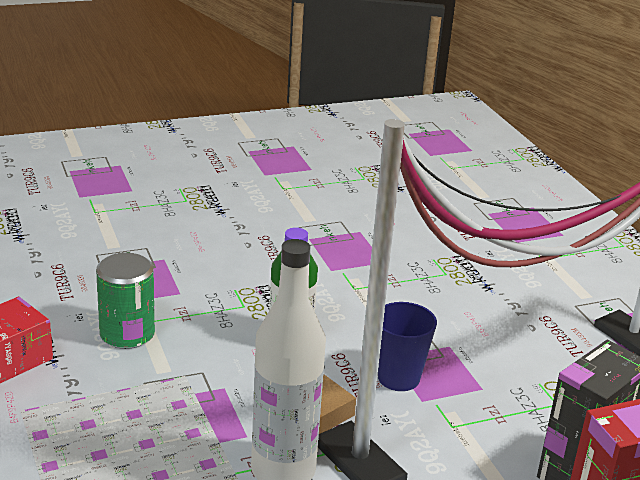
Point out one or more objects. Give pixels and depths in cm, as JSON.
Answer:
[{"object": "cup", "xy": [405, 350], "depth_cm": 135.4}, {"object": "bottle", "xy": [288, 376], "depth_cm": 115.1}]

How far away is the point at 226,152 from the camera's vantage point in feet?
6.439

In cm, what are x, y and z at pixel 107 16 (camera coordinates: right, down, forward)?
(-101.7, -106.9, 517.7)

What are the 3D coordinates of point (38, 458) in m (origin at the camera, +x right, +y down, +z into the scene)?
(-0.326, 0.253, 1.252)

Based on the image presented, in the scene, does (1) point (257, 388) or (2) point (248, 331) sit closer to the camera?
(1) point (257, 388)

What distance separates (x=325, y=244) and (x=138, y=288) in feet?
1.302

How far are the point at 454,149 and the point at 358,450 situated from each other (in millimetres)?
902

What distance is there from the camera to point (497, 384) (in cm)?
142.4

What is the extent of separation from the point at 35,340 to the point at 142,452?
223mm

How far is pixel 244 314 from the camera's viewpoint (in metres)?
1.527

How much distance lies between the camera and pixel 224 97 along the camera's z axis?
443.5cm

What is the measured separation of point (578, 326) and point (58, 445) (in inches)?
29.23

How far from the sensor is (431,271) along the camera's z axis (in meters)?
1.655

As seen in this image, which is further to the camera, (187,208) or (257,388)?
(187,208)

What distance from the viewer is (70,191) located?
180.3 centimetres

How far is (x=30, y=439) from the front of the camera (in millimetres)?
1279

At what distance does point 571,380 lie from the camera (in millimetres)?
1188

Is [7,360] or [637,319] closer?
[7,360]
